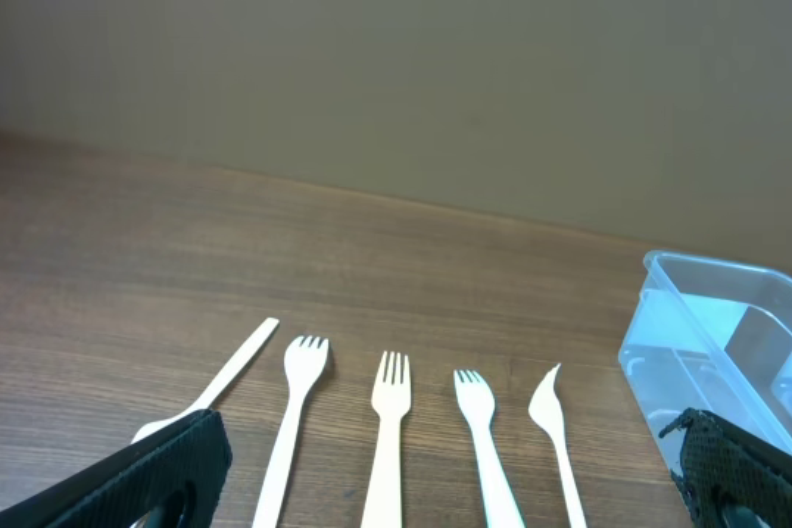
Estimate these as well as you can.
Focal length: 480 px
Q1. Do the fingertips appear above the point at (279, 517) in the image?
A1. Yes.

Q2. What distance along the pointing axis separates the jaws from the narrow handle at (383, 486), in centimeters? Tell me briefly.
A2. Approximately 11.4 cm.

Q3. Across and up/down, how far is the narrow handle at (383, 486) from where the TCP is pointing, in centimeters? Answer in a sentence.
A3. Slide 4.1 cm to the left and 15.6 cm down.

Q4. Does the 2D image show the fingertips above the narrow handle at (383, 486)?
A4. Yes.

